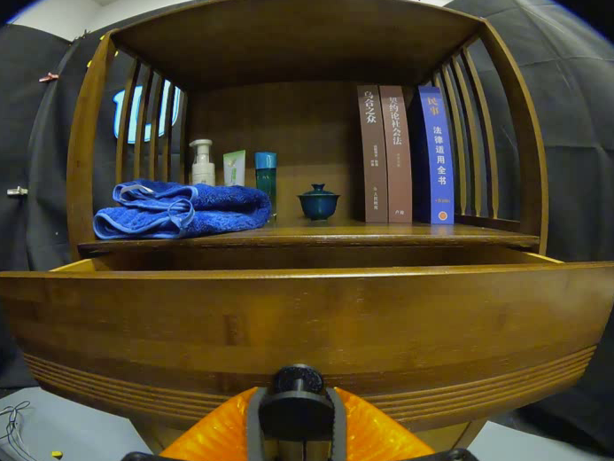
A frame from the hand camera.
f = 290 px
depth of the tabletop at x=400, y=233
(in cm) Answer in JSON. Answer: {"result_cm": 26.3}
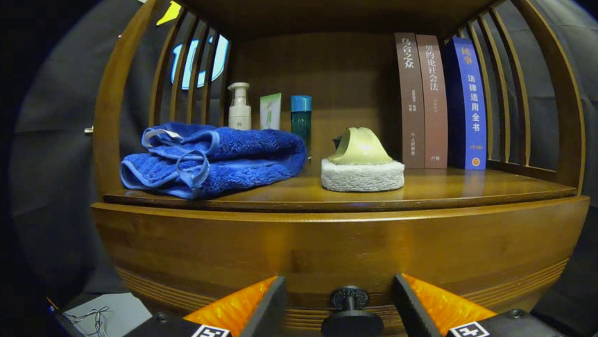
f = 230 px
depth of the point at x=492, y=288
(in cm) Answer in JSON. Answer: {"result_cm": 10.0}
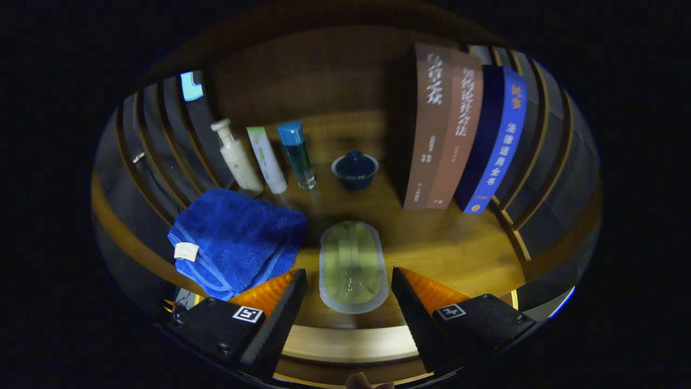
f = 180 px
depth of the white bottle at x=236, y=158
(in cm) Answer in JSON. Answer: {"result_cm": 24.5}
